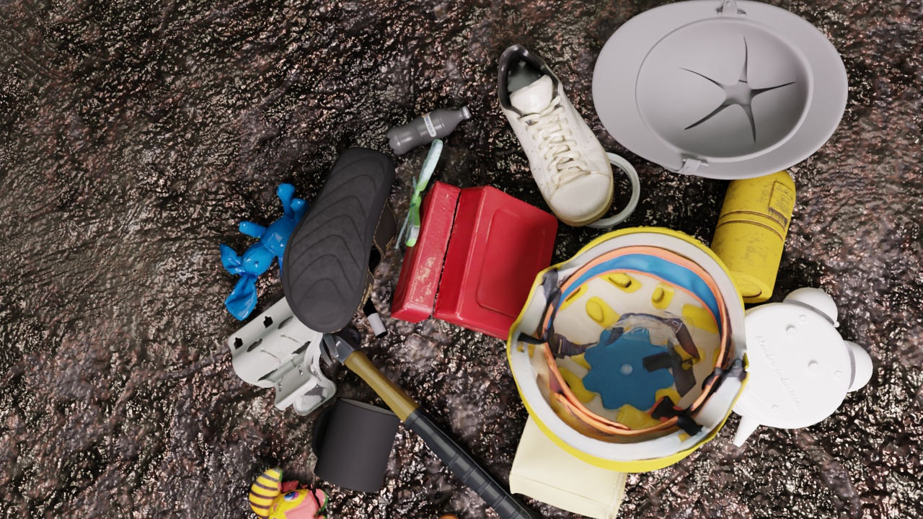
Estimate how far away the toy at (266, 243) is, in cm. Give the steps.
Edges: (294, 189), (225, 301)
Actual size across the line of sight ≈ 17.0 cm
Size in the image = √((294 - 225)² + (301 - 189)²) = 132 px
Focal length ≈ 660 px
Depth = focal length × actual size / size in the image = 660 × 17.0 / 132 = 85.0 cm
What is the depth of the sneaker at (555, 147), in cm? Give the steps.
Edges: (510, 46), (596, 219)
Actual size across the line of sight ≈ 22.6 cm
Size in the image = √((596 - 510)² + (219 - 46)²) = 193 px
Depth = focal length × actual size / size in the image = 660 × 22.6 / 193 = 77.3 cm
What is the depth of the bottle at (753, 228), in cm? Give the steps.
Edges: (779, 171), (747, 303)
Actual size across the line of sight ≈ 14.6 cm
Size in the image = √((779 - 747)² + (303 - 171)²) = 136 px
Depth = focal length × actual size / size in the image = 660 × 14.6 / 136 = 70.9 cm
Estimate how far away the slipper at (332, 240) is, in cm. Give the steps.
Edges: (377, 150), (303, 324)
Actual size across the line of sight ≈ 23.1 cm
Size in the image = √((377 - 303)² + (324 - 150)²) = 189 px
Depth = focal length × actual size / size in the image = 660 × 23.1 / 189 = 80.7 cm
